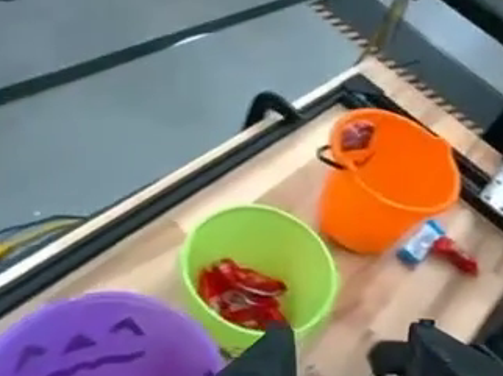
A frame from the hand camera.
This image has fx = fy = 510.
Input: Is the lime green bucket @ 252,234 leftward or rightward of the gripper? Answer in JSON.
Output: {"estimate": "left"}
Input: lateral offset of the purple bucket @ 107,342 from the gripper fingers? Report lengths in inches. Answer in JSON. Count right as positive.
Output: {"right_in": -7.1}
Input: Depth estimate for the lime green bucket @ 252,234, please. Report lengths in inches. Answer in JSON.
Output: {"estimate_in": 21.0}
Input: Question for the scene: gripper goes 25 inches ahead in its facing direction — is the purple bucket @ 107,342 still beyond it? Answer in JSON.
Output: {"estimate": false}
